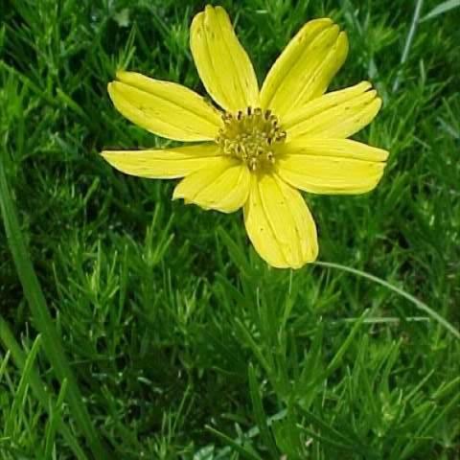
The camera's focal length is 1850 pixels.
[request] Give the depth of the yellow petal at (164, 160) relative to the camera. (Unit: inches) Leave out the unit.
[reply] 11.4
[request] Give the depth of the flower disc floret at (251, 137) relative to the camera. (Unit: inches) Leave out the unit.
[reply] 11.8
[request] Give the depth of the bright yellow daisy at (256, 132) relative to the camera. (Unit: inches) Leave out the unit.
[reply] 11.9
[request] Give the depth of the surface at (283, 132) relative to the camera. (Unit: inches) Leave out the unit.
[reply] 12.1
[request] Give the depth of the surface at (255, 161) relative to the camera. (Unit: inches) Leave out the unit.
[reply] 11.8
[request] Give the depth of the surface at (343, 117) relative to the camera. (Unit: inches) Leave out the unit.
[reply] 12.0
